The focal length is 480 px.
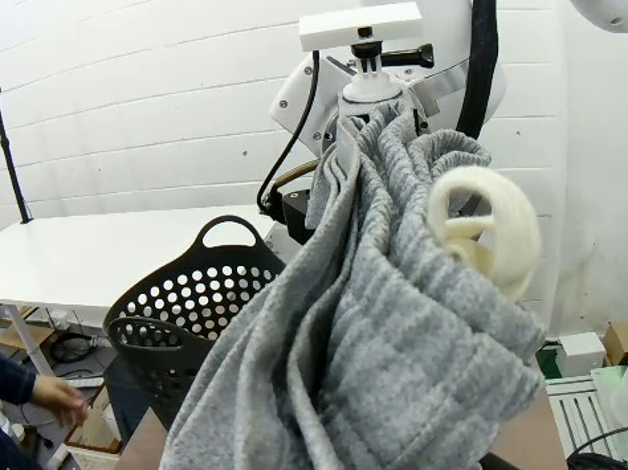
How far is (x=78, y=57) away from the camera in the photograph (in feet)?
5.658

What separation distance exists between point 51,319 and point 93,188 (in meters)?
0.948

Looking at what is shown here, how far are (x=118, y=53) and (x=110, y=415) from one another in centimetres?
137.5

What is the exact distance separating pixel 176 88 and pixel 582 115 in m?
1.500

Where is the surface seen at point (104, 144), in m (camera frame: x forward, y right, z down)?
(1.866, -0.883, -0.385)

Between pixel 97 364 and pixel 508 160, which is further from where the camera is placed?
pixel 97 364

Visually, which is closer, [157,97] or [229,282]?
[229,282]

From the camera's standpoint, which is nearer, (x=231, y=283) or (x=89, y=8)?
(x=231, y=283)

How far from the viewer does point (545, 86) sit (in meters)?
1.484

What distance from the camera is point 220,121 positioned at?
5.751 feet

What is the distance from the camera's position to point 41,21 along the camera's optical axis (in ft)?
5.482

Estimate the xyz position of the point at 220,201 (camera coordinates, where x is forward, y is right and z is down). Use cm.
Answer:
(186.2, -36.7, -13.2)

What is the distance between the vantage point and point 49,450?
64.41 inches

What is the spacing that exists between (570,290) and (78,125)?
84.59 inches

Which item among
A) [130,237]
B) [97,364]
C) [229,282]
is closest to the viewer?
[229,282]

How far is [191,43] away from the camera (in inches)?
65.42

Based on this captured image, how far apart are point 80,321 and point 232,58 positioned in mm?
1552

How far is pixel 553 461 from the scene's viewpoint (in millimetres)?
495

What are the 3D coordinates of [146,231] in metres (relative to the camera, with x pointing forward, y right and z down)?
(1.346, -0.490, -0.014)

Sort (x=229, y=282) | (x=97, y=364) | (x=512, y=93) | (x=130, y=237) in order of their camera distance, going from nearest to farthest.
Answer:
(x=229, y=282) → (x=130, y=237) → (x=512, y=93) → (x=97, y=364)

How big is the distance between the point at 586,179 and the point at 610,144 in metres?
0.159

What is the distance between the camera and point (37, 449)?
1638 millimetres

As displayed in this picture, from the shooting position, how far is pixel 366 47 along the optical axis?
290 millimetres
